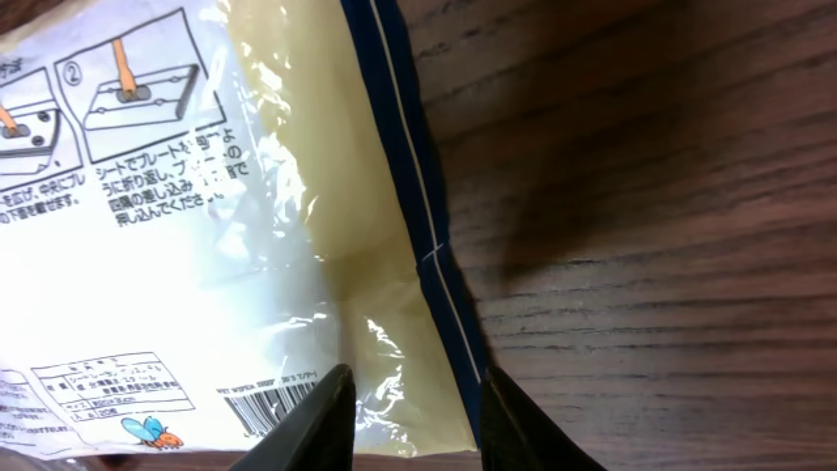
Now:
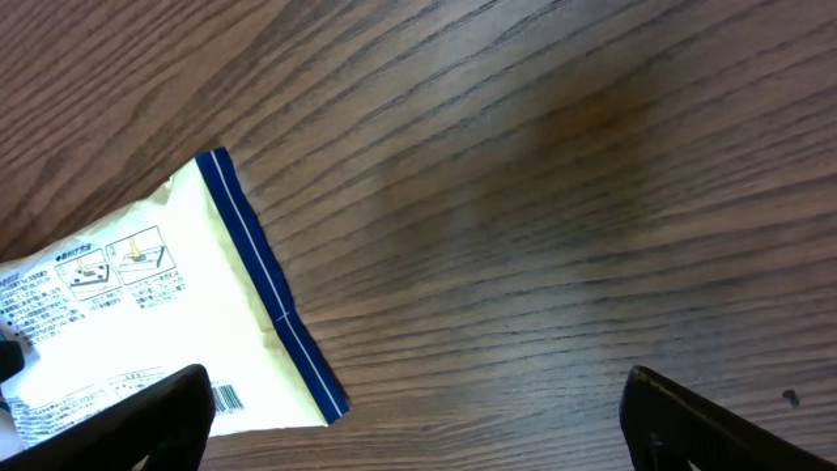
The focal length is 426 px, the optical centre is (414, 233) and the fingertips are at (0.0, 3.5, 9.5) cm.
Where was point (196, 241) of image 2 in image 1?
[284, 54]
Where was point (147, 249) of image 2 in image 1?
[154, 71]
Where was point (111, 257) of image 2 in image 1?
[69, 89]
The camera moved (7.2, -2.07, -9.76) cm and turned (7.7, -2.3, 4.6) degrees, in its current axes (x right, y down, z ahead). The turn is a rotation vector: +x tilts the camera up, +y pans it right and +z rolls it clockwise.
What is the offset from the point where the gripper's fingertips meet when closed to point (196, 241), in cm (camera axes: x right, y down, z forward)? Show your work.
In image 1: (284, 54)
Lens distortion: small
Corrected for the turn = (284, 54) rotated by (-7.7, 2.3, -4.6) degrees = (297, 129)
Parallax in y = 129 − 241 = -112 px
Pixels from centre = 129 − 233 = -104 px
Depth = (focal length × move down − pixels from centre × move ahead) / parallax = (426 × (-2.07) − (-104) × (-9.76)) / (-112) = (-881.82 − 1015.04) / (-112) = -1896.86 / (-112) = 16.9 cm
Right of the camera = (x − centre x) × depth / focal length = (196 − 414) × 16.9 / 426 = -8.6 cm
Down from the camera = (y − centre y) × depth / focal length = (241 − 233) × 16.9 / 426 = 0.3 cm
From the fingertips = (right, down, depth) − fingertips = (-8.6, 0.3, 16.9) − (0.0, 3.5, 9.5) = (-8.6, -3.2, 7.4) cm
Between the fingers? no
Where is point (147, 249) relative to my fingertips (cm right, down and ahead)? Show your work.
In image 1: (154, 71)
Lens distortion: small
Corrected for the turn = (154, 71) rotated by (-7.7, 2.3, -4.6) degrees = (177, 156)
Parallax in y = 156 − 249 = -93 px
Pixels from centre = 156 − 233 = -77 px
Depth = (focal length × move down − pixels from centre × move ahead) / parallax = (426 × (-2.07) − (-77) × (-9.76)) / (-93) = (-881.82 − 751.52) / (-93) = -1633.34 / (-93) = 17.6 cm
Right of the camera = (x − centre x) × depth / focal length = (147 − 414) × 17.6 / 426 = -11.0 cm
Down from the camera = (y − centre y) × depth / focal length = (249 − 233) × 17.6 / 426 = 0.7 cm
From the fingertips = (right, down, depth) − fingertips = (-11.0, 0.7, 17.6) − (0.0, 3.5, 9.5) = (-11.0, -2.8, 8.1) cm
Between the fingers? no
